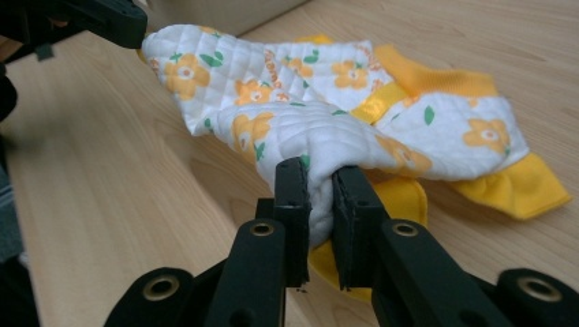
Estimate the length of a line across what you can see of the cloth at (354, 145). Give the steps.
True size ≈ 21.1 cm
Opposite edges: (191, 131), (542, 162)
Size in pixels = √((542 − 191)² + (162 − 131)²) = 352 px
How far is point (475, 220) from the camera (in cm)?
17.4
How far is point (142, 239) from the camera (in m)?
0.198
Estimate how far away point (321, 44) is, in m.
0.251
